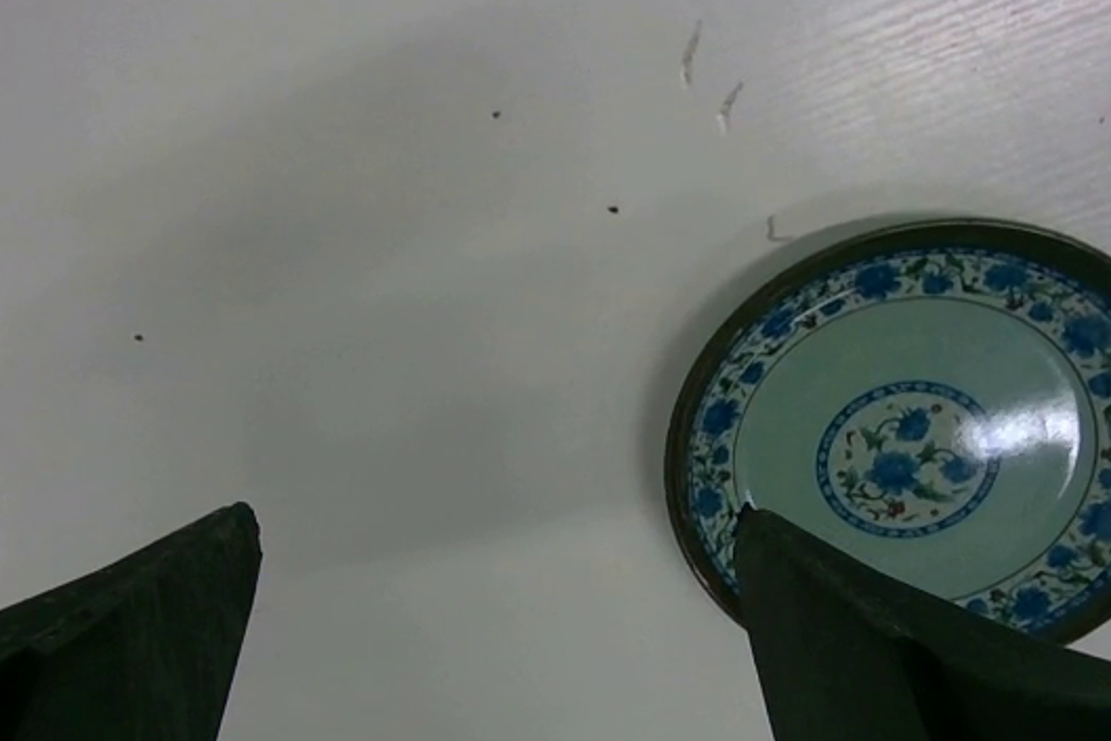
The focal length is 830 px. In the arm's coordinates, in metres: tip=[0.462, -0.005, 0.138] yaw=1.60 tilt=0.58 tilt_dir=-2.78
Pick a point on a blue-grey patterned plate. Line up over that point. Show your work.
Blue-grey patterned plate: pixel (958, 399)
Where the gripper would land: (587, 358)
Offset right in the image ≈ 0.112 m
Offset up in the image ≈ -0.007 m
Image right, in the arm's axes = (cos(yaw), sin(yaw)) = (cos(1.60), sin(1.60)) = (-0.029, 1.000)
Image up, in the arm's axes = (-sin(yaw), cos(yaw)) = (-1.000, -0.029)
Move = offset right × image right + offset up × image up = 0.112 × (-0.029, 1.000) + (-0.007) × (-1.000, -0.029) = (0.004, 0.112) m
New position = tip + move = (0.462, -0.005) + (0.004, 0.112) = (0.466, 0.107) m
Distance to move = √(0.004² + 0.112²) = 0.112 m
Lined up already (within 0.02 m)? 0.112 ≥ 0.02, so no
